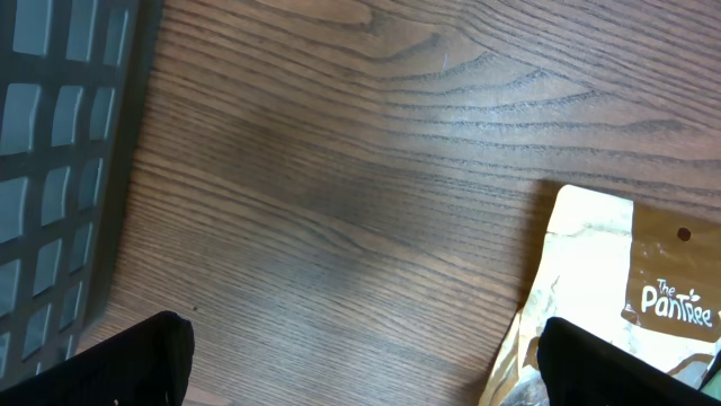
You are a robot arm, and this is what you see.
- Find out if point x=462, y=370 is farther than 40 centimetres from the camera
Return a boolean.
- false
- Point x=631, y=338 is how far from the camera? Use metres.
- Looks like 0.218 metres.
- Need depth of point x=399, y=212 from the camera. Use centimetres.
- Around 23.2 centimetres.
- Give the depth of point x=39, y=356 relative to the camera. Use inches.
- It's about 7.4 inches away.
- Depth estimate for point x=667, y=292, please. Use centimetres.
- 20.4 centimetres from the camera.
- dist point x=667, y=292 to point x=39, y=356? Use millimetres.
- The distance is about 341 millimetres.
